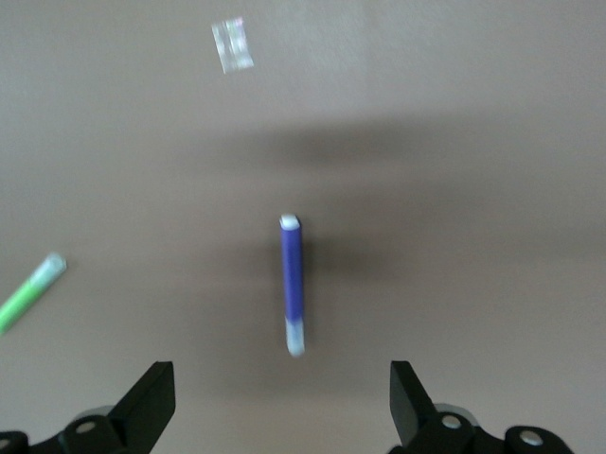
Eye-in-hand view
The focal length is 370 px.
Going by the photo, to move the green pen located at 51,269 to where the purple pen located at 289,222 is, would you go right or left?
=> right
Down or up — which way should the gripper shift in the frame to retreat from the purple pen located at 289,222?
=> down
